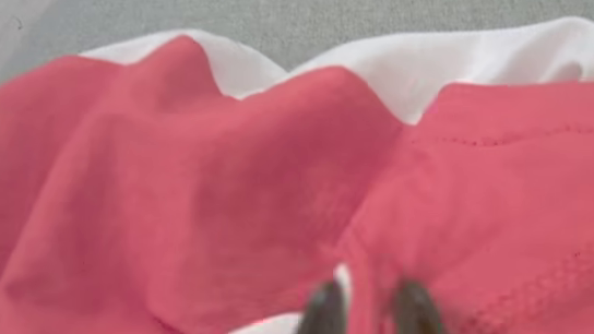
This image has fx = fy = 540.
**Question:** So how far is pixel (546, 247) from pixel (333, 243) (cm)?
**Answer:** 4.2

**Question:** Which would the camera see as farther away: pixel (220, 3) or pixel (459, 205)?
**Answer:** pixel (220, 3)

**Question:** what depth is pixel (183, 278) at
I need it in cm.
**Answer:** 9.7

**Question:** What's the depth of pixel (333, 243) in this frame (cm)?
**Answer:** 10.9

